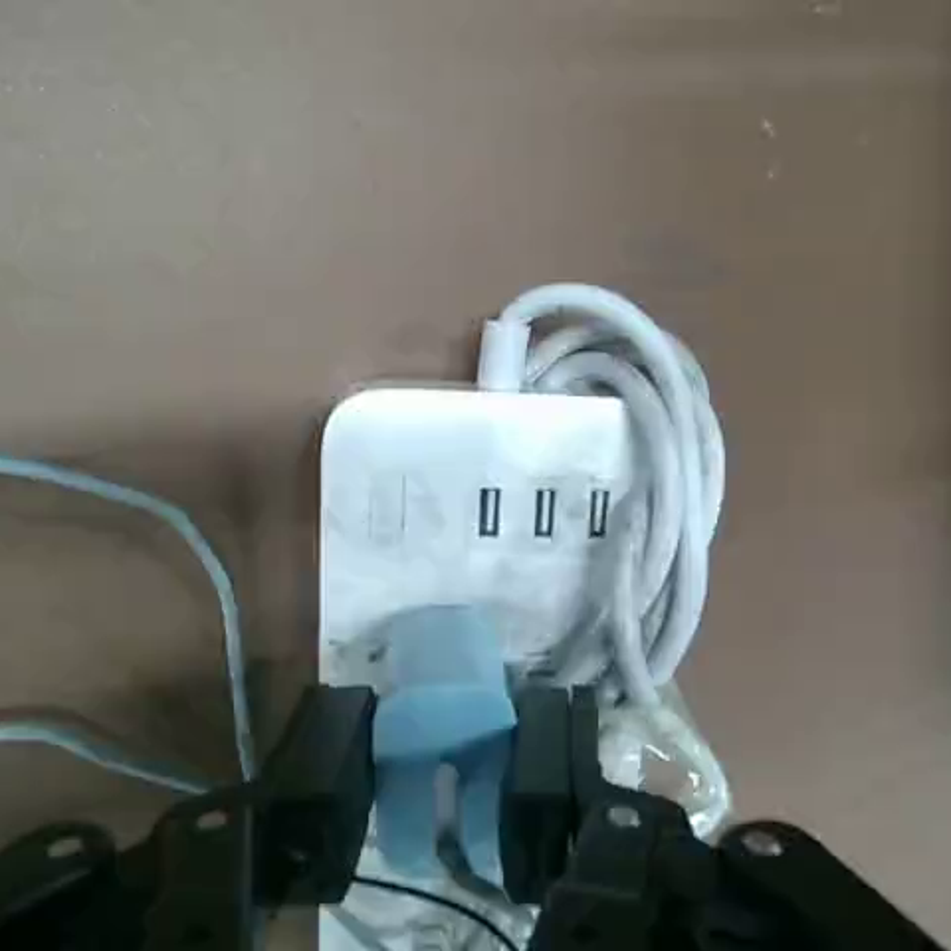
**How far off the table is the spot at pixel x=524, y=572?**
Its height is 3.9 cm.

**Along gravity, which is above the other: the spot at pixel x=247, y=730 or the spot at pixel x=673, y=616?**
It's the spot at pixel x=673, y=616.

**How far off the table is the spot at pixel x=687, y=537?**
Its height is 6.1 cm.

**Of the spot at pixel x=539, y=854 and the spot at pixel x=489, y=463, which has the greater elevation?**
It's the spot at pixel x=539, y=854.

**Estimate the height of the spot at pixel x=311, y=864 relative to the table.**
It's 10.7 cm up.

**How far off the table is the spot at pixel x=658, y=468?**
Its height is 5.3 cm.

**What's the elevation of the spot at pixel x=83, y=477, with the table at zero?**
It's 0.0 cm up.

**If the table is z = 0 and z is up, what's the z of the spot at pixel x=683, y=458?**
It's 5.5 cm up.

